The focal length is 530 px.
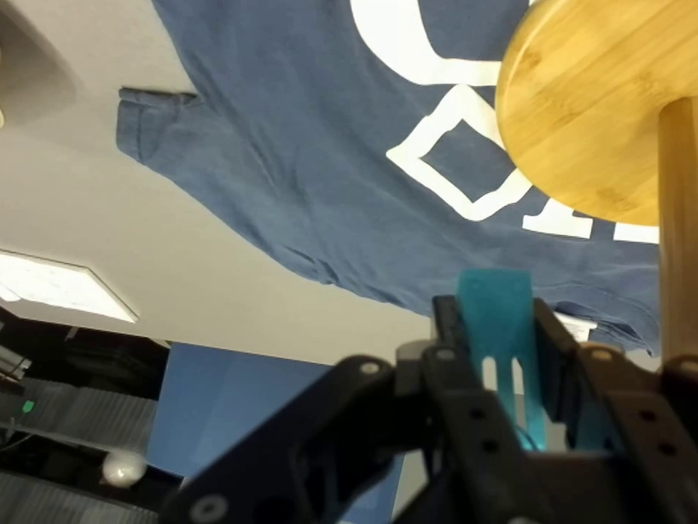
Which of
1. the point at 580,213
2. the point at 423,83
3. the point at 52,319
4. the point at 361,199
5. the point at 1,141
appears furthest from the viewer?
the point at 52,319

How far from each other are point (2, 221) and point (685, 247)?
614 mm

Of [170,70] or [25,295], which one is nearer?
[170,70]

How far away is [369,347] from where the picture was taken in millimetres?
590

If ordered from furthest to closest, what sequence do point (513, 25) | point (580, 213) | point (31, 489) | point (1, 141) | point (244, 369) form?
point (31, 489)
point (244, 369)
point (1, 141)
point (580, 213)
point (513, 25)

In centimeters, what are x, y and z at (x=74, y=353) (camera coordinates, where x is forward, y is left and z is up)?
(208.7, 102.5, -34.3)

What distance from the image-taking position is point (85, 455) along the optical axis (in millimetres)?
2301

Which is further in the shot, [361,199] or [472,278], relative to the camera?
[361,199]

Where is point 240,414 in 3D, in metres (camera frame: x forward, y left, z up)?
(0.904, 0.180, -0.254)

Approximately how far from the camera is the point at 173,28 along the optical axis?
27.8 cm

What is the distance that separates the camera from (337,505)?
0.11 meters

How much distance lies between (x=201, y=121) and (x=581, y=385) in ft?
0.92

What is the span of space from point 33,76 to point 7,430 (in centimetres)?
221.5

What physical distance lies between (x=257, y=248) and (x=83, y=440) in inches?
69.86

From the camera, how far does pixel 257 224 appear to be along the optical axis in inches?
16.33

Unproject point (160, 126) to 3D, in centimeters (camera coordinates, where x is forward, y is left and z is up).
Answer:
(34.1, 11.6, 8.4)

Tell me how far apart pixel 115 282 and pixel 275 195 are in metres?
0.34

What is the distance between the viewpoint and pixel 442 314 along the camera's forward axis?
5.97 inches

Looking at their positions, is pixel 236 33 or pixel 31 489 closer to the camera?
pixel 236 33

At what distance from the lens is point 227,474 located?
0.298 ft

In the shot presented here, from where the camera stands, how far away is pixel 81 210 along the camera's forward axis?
49.9cm

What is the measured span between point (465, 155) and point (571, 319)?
0.523 feet

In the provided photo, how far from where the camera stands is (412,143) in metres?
0.29
